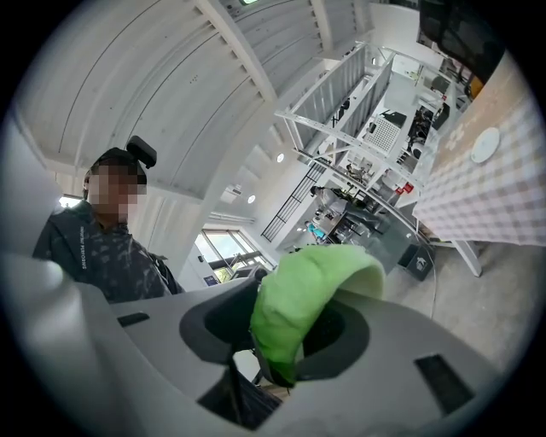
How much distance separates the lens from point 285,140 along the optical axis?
247.22 inches

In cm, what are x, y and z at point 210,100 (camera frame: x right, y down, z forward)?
(-76.6, -131.4, 114.1)

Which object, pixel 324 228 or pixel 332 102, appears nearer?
pixel 332 102

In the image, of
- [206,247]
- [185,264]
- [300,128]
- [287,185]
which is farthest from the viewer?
[287,185]

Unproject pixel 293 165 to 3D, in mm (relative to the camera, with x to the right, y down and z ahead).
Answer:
(1108, -2671, 7191)

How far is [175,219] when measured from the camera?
1.713 metres

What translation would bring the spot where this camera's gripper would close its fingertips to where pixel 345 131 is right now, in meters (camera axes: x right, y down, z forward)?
(0.650, -0.769, 0.860)

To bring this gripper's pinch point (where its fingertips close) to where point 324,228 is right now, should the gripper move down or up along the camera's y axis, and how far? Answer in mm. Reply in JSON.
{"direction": "down", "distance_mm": 272}

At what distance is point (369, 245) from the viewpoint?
79.09 inches

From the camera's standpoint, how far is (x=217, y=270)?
368.6 centimetres

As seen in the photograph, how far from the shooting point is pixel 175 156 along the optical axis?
1268 mm

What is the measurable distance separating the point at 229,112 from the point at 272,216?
6354 mm

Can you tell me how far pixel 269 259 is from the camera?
6161 mm

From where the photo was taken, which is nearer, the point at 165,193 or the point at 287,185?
the point at 165,193

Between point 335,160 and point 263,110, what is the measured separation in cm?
137.4

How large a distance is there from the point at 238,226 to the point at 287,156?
192.98 inches

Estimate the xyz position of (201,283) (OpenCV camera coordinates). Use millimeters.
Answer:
(-1694, 1690, 2505)

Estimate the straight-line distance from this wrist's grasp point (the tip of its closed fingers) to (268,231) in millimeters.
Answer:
7638

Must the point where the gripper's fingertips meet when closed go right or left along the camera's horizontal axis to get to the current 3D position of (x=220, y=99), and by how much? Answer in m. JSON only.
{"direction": "left", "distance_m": 0.665}

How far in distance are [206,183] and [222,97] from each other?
3.973 ft

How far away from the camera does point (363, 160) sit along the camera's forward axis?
4.835m

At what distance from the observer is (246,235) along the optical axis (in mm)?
6658

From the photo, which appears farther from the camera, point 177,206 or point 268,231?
point 268,231

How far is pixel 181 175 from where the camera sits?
146.8cm

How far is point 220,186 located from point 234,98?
124.9cm

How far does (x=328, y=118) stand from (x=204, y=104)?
5.011 ft

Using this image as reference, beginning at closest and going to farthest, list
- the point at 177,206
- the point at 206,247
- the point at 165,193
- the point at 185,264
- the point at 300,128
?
the point at 300,128
the point at 165,193
the point at 177,206
the point at 185,264
the point at 206,247
